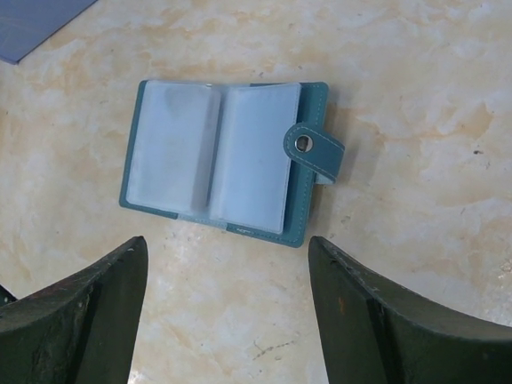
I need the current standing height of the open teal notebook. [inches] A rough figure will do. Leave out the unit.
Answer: 2
